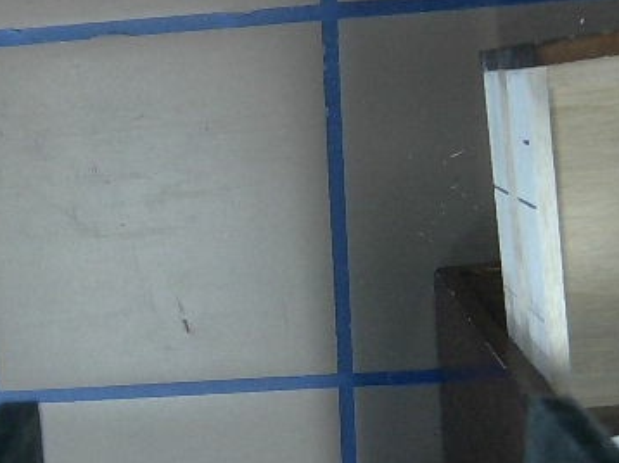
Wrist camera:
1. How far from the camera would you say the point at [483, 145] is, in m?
That's 0.506 meters.
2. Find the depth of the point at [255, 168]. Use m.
0.501 meters from the camera.
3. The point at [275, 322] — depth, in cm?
It's roughly 52.6 centimeters from the lens.
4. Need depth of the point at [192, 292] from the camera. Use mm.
Roughly 519 millimeters.
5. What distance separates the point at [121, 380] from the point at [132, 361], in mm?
Roughly 16 millimeters in a straight line.
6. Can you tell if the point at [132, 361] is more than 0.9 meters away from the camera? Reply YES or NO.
NO
